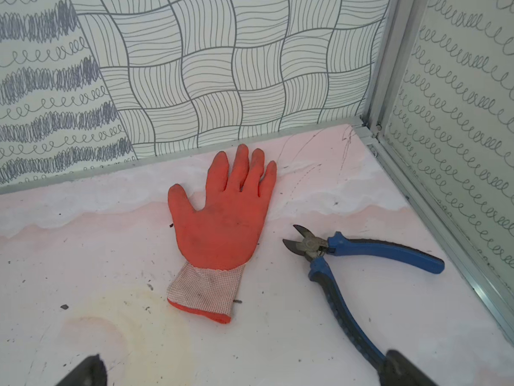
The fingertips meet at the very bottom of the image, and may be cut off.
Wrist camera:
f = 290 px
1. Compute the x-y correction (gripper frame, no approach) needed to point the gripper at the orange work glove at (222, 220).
Left: 2.0 centimeters, down: 7.1 centimeters.
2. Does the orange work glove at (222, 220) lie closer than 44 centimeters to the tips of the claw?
Yep.
